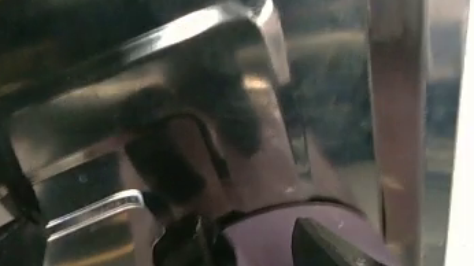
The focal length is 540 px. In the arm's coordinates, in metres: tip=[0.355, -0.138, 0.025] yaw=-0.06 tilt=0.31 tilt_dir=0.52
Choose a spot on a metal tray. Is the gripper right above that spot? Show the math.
Metal tray: pixel (391, 36)
Going straight down, the gripper lands at: (164, 227)
Offset right in the image ≈ 0.059 m
Offset up in the image ≈ 0.048 m
Image right, in the arm's axes = (cos(yaw), sin(yaw)) = (cos(-0.06), sin(-0.06)) = (0.998, -0.060)
Image up, in the arm's axes = (-sin(yaw), cos(yaw)) = (0.060, 0.998)
Move = offset right × image right + offset up × image up = 0.059 × (0.998, -0.060) + 0.048 × (0.060, 0.998) = (0.062, 0.044) m
Goal = tip + move = (0.355, -0.138) + (0.062, 0.044) = (0.417, -0.094) m
Length of the move = √(0.062² + 0.044²) = 0.076 m
Lined up (within 0.02 m)? 0.076 ≥ 0.02, so no
